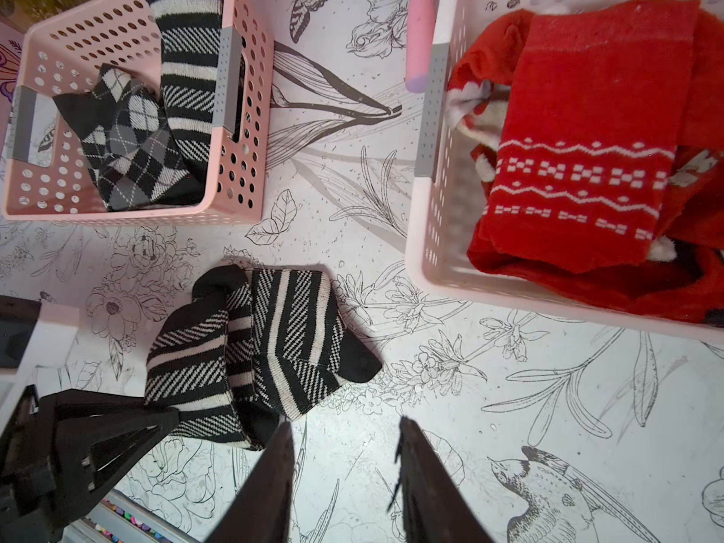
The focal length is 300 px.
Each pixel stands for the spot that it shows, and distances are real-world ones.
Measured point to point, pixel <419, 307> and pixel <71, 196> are forty-four centimetres apart.
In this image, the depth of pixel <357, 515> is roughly twenty-seven centimetres.
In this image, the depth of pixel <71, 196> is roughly thirty-six centimetres.
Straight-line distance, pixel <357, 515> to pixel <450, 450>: ten centimetres.
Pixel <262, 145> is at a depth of thirty-one centimetres.
